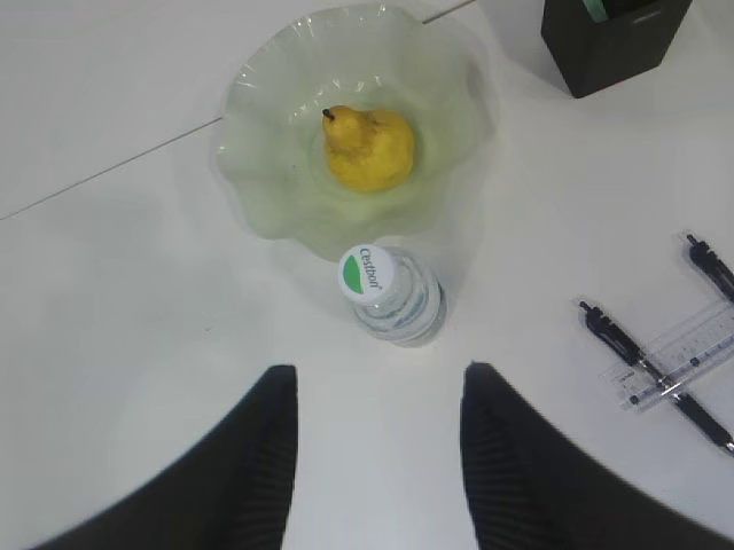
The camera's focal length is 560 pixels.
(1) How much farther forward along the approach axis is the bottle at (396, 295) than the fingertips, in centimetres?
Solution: About 16.9 centimetres along the axis.
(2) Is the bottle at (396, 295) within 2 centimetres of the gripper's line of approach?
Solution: no
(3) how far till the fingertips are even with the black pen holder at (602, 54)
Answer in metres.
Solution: 0.333 metres from the fingertips.
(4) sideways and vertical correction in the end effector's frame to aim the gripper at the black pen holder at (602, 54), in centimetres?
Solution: You'd move 16.4 centimetres right and 6.2 centimetres up.
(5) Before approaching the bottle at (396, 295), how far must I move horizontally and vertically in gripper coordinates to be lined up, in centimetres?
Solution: Move 1.2 centimetres right and 5.3 centimetres down.
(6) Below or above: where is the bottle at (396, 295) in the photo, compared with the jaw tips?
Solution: The bottle at (396, 295) appears above the jaw tips in the photo.
